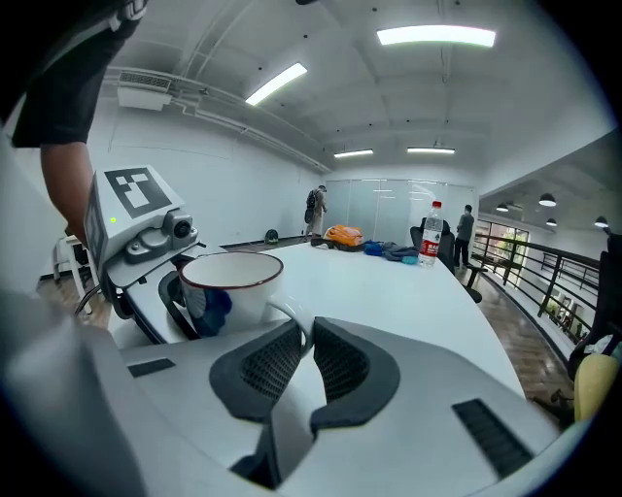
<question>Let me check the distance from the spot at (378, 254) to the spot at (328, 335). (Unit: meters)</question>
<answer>approx. 0.531 meters</answer>
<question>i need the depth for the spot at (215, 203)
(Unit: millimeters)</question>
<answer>approx. 3030 millimeters</answer>
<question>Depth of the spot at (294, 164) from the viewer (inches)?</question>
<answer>approx. 180.8 inches</answer>
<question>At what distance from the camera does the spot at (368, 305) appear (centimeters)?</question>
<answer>approx. 23.3 centimeters</answer>
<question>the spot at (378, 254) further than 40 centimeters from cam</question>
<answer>yes</answer>
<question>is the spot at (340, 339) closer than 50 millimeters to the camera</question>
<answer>no</answer>
